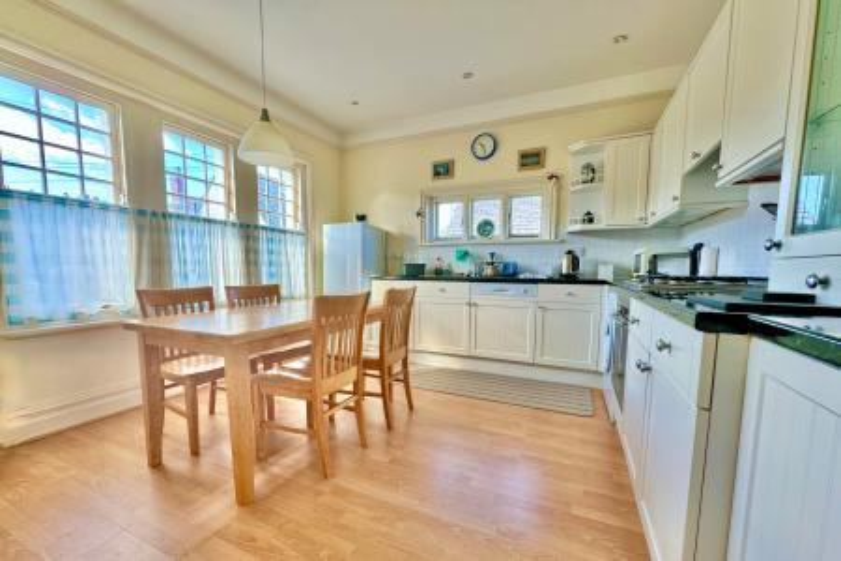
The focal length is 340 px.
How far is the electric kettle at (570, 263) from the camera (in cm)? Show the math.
Opposite edges: (570, 248), (570, 277)
Actual size ~ 27.1 cm
Size in pixels = 277 - 248 = 29 px
Distance from the camera = focal length * actual size / size in pixels = 340 * 27.1 / 29 = 317.7 cm
